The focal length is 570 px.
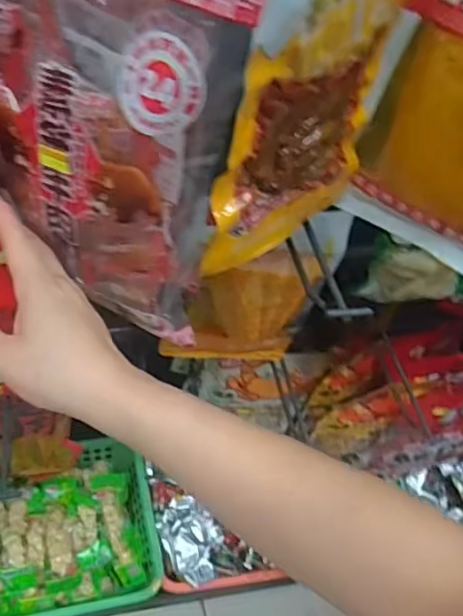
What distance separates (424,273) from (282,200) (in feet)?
1.19

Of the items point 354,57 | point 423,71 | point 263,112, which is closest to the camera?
point 263,112

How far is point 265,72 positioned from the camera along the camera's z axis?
30.8cm

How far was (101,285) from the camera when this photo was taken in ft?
1.21

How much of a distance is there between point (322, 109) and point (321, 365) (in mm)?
576

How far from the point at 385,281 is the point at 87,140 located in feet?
1.73

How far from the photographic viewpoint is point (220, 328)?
0.70m

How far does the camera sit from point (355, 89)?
415mm

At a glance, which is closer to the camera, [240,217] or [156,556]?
[240,217]

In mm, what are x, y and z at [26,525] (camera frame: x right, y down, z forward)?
(-372, 395, 973)

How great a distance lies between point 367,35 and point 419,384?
0.61 meters

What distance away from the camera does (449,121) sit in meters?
0.43

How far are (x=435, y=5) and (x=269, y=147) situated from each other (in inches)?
5.55

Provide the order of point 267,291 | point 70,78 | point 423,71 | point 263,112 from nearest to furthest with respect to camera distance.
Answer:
point 70,78, point 263,112, point 423,71, point 267,291

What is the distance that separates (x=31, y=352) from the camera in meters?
0.29

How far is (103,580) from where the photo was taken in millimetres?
1001

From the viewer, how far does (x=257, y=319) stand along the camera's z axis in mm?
684

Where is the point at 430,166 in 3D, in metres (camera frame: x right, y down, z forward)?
(0.145, -0.103, 0.451)

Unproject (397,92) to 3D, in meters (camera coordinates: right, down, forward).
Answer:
(0.116, -0.152, 0.437)

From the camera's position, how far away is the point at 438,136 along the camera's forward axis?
0.44 m

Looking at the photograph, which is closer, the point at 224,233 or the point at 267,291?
the point at 224,233

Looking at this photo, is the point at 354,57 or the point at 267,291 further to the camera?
the point at 267,291

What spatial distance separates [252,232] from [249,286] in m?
0.22
